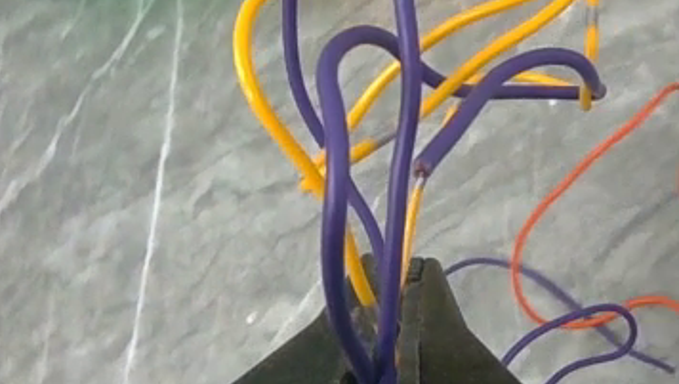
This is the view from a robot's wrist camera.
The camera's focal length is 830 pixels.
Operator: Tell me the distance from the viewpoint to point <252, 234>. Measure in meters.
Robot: 0.308 meters
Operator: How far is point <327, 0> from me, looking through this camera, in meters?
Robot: 0.327 meters
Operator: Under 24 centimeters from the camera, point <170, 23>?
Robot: no
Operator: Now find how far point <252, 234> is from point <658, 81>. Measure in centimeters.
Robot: 15.2 centimeters
